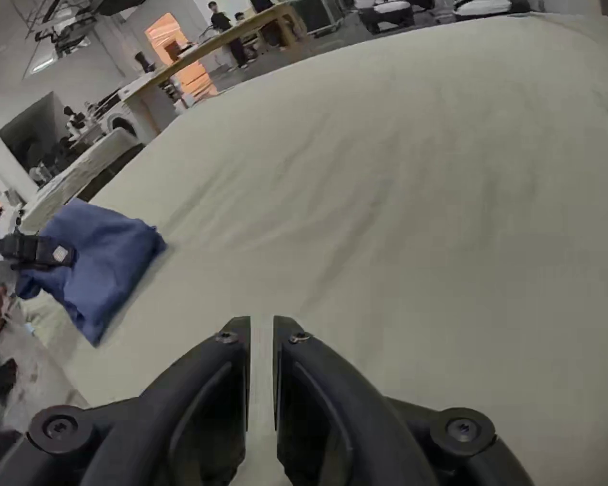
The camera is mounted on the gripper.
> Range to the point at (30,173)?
Roughly 380.4 cm from the viewpoint.
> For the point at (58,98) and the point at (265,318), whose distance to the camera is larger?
The point at (58,98) is the more distant one.
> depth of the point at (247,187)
Looks like 36.7 cm.
